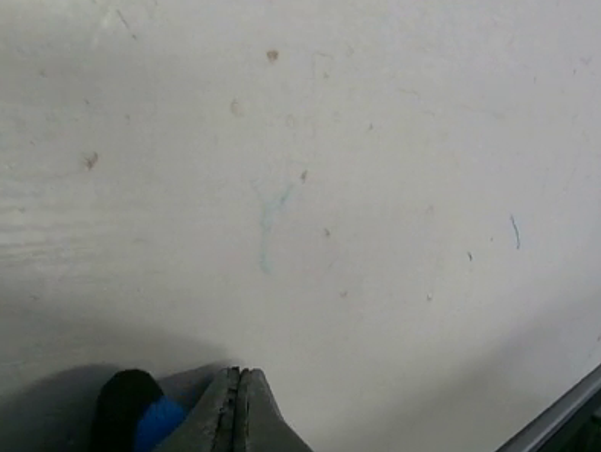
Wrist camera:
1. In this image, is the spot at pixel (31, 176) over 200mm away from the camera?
No.
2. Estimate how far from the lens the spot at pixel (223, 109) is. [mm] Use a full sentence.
The camera sees the spot at pixel (223, 109) at a depth of 129mm.
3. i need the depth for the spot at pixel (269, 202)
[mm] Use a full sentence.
The spot at pixel (269, 202) appears at a camera distance of 146mm.
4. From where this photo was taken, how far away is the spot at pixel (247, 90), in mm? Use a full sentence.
The distance between the lens and the spot at pixel (247, 90) is 133mm.
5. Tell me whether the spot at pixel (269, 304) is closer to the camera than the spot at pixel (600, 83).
Yes.
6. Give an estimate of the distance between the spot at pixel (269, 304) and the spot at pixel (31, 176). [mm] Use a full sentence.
A straight line from the spot at pixel (269, 304) to the spot at pixel (31, 176) would be 72mm long.
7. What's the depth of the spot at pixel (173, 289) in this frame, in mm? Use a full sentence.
Measured from the camera, the spot at pixel (173, 289) is 129mm away.
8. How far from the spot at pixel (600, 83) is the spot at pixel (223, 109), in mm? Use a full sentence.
A string stretched from the spot at pixel (223, 109) to the spot at pixel (600, 83) would measure 259mm.
